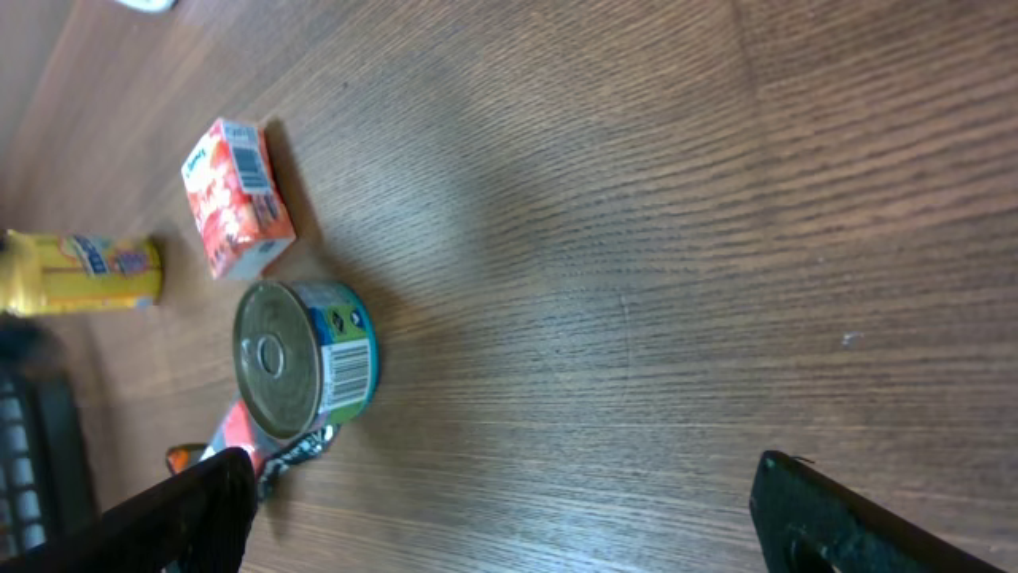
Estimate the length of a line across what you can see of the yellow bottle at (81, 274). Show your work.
Actual size ≈ 5.4 cm
Opposite edges: (81, 236), (81, 311)
Size in the image = 311 - 236 = 75 px
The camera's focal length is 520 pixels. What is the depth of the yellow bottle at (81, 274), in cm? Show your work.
Depth = focal length · actual size / size in the image = 520 · 5.4 / 75 = 37.4 cm
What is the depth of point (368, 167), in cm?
23.9
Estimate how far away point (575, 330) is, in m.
0.18
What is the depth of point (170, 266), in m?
0.39
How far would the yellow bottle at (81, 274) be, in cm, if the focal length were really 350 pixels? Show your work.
Depth = focal length · actual size / size in the image = 350 · 5.4 / 75 = 25.2 cm
